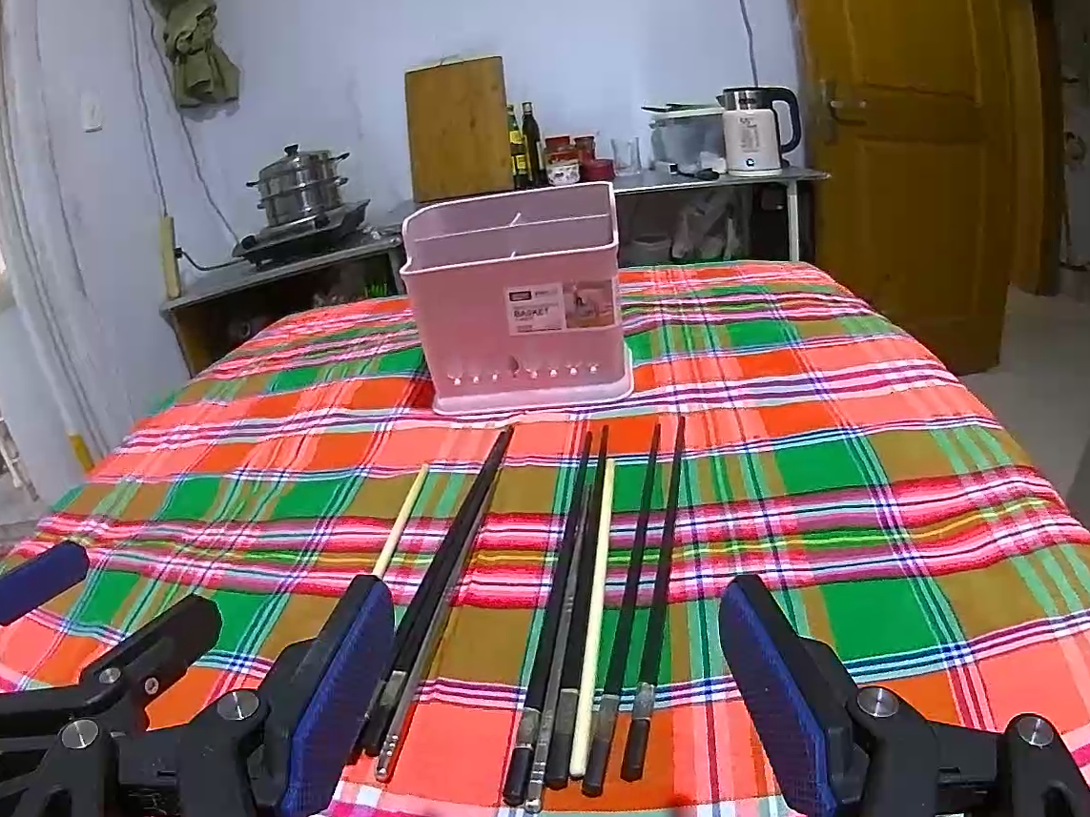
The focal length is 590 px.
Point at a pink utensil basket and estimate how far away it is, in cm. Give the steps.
Pixel: (510, 280)
Opposite edges: (414, 311), (618, 290)
Span in the image = √((618 − 414)² + (311 − 290)²) = 205 px
Physical span ≈ 13.8 cm
Distance from the camera = focal length × physical span ÷ span in the image = 590 × 13.8 ÷ 205 = 39.7 cm
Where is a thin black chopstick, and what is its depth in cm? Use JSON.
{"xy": [632, 766], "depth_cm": 17.2}
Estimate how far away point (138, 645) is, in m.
0.127
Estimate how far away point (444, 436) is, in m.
0.391
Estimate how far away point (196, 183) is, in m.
1.473
